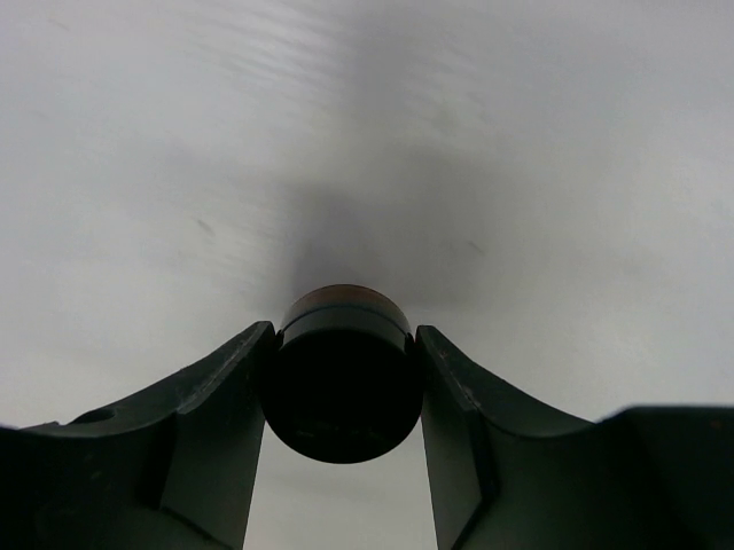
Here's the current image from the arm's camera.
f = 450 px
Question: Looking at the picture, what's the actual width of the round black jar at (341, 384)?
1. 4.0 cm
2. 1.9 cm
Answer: 1.

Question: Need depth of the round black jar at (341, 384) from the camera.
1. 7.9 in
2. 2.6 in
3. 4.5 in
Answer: 3.

